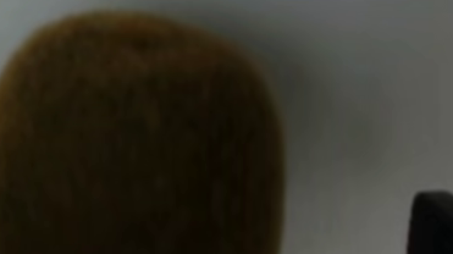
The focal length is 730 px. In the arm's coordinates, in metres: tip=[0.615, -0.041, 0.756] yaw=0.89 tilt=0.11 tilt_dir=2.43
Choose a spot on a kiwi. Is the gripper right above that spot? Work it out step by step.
Kiwi: at (119, 180)
Spot straight below the gripper: (146, 238)
Error right in the image ≈ -0.005 m
Error up in the image ≈ 0.010 m
Image right, in the arm's axes = (cos(yaw), sin(yaw)) = (cos(0.89), sin(0.89)) = (0.629, 0.777)
Image up, in the arm's axes = (-sin(yaw), cos(yaw)) = (-0.777, 0.629)
Move = error right × image right + error up × image up = -0.005 × (0.629, 0.777) + 0.010 × (-0.777, 0.629) = (-0.011, 0.002) m
New position = tip + move = (0.615, -0.041) + (-0.011, 0.002) = (0.604, -0.039) m
Distance to move = √((-0.011)² + 0.002²) = 0.011 m
Lined up (within 0.02 m)? 0.011 < 0.02, so yes
